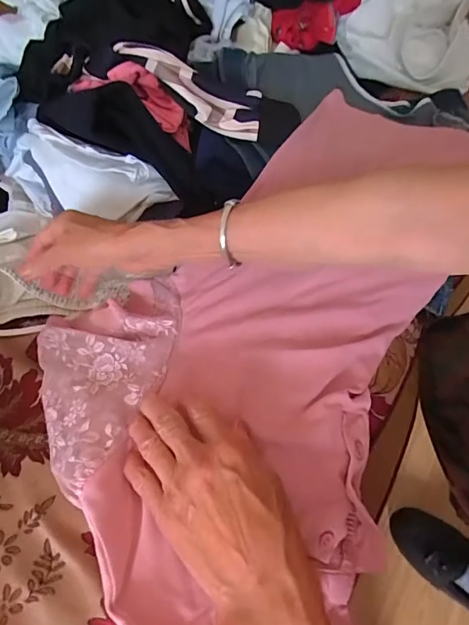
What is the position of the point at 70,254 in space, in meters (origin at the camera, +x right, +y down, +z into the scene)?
(-0.146, -0.052, 0.361)

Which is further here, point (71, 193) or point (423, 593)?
point (423, 593)

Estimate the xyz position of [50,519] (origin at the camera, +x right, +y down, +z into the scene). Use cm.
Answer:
(-13.1, 14.5, 29.6)

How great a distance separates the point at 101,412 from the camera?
0.332 meters

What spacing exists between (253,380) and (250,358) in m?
0.023

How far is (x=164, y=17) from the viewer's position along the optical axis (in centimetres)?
53.4

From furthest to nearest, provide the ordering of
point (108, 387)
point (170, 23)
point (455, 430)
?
point (170, 23) > point (455, 430) > point (108, 387)

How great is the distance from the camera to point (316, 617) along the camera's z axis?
21.7 centimetres

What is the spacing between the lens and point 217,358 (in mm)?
367

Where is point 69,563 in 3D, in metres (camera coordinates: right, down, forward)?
(-0.110, 0.164, 0.278)

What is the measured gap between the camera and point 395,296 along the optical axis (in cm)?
41.3

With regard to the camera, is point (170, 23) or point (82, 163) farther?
point (170, 23)

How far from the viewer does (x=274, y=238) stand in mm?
323

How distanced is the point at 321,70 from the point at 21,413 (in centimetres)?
57.4

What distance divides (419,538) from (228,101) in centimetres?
67.4

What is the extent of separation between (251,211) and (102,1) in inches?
15.02

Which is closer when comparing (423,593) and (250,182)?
(250,182)

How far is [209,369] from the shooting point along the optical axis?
358 mm

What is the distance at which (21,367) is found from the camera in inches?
15.47

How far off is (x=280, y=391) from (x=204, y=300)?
11.0cm

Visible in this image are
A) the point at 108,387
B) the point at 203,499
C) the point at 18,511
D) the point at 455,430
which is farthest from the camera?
the point at 455,430

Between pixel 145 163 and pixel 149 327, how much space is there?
0.178m

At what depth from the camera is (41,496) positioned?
308mm
